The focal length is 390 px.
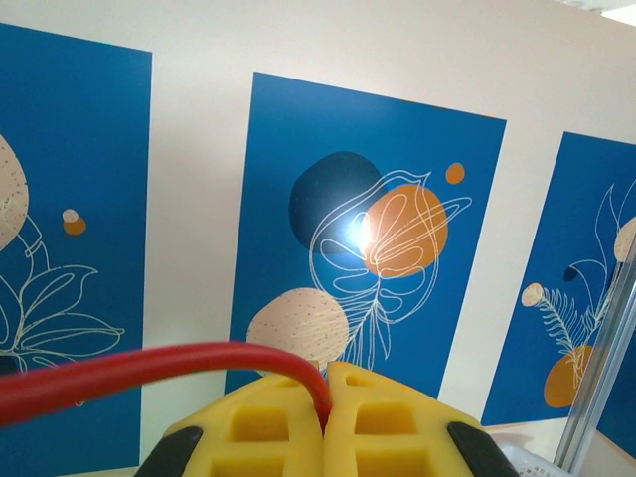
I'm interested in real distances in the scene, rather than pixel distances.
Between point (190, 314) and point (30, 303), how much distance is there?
7.95 inches

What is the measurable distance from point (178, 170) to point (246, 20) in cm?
20.9

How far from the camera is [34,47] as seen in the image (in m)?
0.433

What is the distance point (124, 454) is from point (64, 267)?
0.318 meters

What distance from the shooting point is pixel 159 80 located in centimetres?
47.8

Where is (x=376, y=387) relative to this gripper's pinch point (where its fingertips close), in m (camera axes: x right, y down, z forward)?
(0.011, -0.004, -0.012)

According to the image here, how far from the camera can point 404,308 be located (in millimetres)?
683

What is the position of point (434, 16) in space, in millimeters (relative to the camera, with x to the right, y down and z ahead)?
(166, -317, 554)

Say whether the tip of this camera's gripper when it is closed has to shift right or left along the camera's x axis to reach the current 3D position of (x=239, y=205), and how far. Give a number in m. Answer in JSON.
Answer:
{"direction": "left", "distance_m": 0.112}

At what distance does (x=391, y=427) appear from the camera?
0.074 m

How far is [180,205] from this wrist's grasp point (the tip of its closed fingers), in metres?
0.478

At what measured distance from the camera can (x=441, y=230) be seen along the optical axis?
2.165 ft

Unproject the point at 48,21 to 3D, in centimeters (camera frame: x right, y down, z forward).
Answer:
(-30.0, -24.1, 43.0)

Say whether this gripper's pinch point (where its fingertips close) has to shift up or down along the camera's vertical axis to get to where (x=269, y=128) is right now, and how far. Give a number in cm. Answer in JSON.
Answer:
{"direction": "up", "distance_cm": 18.4}

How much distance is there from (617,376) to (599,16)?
721 mm

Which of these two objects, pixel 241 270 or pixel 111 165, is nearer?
pixel 111 165

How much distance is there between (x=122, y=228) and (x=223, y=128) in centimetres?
18.6

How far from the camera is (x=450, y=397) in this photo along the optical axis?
0.778m

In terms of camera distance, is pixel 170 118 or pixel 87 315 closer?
pixel 170 118

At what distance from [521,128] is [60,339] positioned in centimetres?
77.2

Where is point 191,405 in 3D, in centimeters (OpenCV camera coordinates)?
(-20.2, 26.7, 61.6)

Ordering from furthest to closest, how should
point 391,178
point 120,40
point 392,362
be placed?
point 392,362, point 391,178, point 120,40

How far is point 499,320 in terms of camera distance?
0.756m

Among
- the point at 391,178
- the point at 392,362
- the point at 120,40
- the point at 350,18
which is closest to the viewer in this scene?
the point at 120,40

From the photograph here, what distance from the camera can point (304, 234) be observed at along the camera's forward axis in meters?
0.590

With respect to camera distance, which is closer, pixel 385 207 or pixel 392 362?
pixel 385 207

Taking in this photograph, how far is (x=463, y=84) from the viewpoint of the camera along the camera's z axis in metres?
0.596
